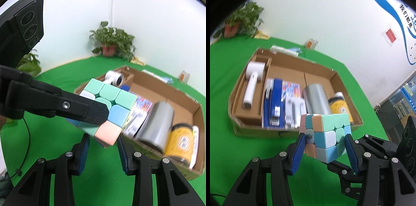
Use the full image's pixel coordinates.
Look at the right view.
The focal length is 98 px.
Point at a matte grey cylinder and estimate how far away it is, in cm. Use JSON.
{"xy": [316, 98], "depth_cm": 31.4}
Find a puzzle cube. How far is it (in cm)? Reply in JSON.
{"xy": [326, 134], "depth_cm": 10.4}
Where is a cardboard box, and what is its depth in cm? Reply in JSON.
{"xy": [244, 131], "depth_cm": 17.1}
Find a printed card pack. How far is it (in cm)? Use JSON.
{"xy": [290, 88], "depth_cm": 32.8}
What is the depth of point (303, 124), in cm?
13.0
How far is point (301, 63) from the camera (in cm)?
44.5
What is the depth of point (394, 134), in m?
1.967
